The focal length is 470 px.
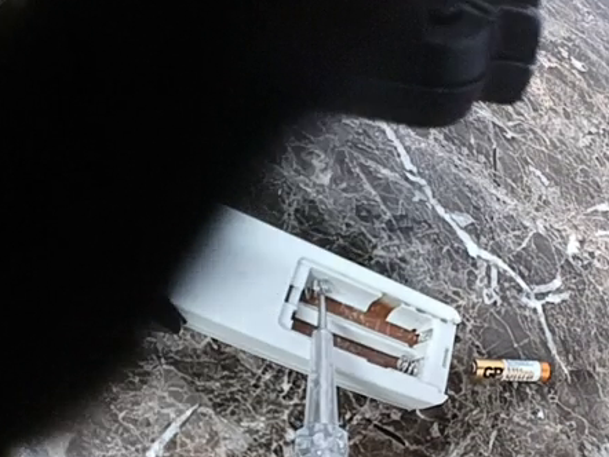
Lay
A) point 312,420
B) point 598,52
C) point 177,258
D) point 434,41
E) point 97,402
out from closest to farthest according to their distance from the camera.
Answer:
point 434,41
point 312,420
point 177,258
point 97,402
point 598,52

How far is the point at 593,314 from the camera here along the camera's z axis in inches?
9.01

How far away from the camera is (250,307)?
13.1 centimetres

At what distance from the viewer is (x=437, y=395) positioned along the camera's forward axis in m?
0.14

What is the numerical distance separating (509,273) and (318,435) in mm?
170

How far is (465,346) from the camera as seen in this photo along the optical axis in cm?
21.1

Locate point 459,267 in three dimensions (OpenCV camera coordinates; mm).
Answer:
(77, 19, 226)

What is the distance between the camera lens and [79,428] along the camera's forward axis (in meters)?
0.17

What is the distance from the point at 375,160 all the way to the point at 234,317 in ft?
0.46

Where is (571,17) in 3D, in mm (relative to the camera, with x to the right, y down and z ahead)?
(229, -187, 338)

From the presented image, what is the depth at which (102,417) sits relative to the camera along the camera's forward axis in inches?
6.85

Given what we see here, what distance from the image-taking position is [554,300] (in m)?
0.23

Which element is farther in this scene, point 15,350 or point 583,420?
point 583,420

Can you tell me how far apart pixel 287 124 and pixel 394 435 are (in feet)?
0.53

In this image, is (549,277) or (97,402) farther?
(549,277)

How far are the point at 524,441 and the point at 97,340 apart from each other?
0.20 meters

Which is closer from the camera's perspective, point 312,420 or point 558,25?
point 312,420

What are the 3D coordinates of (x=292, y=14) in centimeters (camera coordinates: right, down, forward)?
(-0.1, -1.8, 3.8)

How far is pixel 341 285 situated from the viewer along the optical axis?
0.486ft

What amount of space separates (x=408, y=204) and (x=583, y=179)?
0.13m

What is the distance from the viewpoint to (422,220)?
0.764 feet

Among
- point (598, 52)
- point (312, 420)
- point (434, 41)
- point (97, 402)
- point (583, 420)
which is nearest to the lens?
point (434, 41)

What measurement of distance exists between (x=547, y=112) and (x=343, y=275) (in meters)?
0.22
